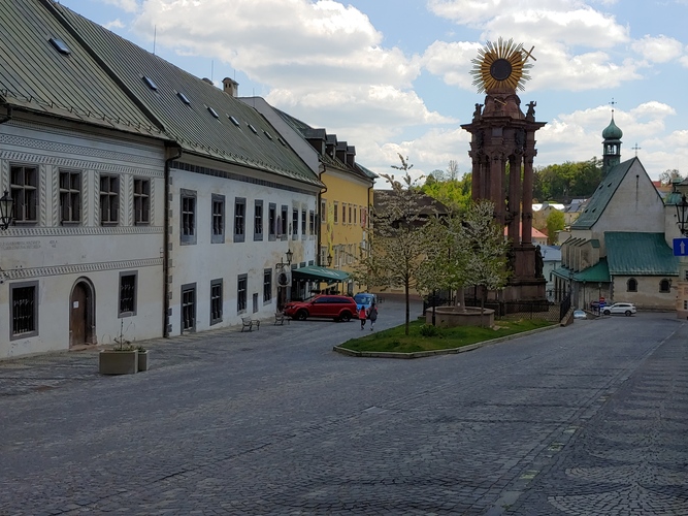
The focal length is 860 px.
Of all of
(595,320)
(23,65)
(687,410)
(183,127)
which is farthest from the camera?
(595,320)

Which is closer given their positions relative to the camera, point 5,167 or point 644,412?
point 644,412

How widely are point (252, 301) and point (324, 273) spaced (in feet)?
26.7

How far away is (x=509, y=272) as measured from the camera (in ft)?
131

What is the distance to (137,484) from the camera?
9.19 meters

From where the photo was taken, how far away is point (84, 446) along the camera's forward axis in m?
11.5

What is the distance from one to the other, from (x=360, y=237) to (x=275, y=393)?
163 feet

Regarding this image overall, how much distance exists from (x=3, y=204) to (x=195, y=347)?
905cm

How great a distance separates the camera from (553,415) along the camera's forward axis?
1296 centimetres

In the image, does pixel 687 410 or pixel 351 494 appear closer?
pixel 351 494

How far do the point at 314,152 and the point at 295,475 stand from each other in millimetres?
44029

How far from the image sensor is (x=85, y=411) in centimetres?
1482

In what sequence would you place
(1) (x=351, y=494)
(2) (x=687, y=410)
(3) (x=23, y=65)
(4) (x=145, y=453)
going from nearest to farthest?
(1) (x=351, y=494) → (4) (x=145, y=453) → (2) (x=687, y=410) → (3) (x=23, y=65)

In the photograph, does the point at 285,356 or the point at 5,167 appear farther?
the point at 285,356

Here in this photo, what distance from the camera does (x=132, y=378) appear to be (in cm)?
2029

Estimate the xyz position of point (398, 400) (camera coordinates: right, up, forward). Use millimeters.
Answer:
(985, -2571, 15423)

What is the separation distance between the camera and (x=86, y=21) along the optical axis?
115 ft

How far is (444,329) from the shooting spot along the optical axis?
3194 cm

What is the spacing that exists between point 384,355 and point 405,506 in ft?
61.8

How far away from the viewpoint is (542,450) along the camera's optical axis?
33.4ft

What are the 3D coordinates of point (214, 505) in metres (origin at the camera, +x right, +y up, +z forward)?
(-1.22, -2.33, 8.18)

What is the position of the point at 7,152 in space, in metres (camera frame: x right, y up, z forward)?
(-8.55, 2.69, 22.34)

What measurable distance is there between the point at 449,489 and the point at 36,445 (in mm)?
6074
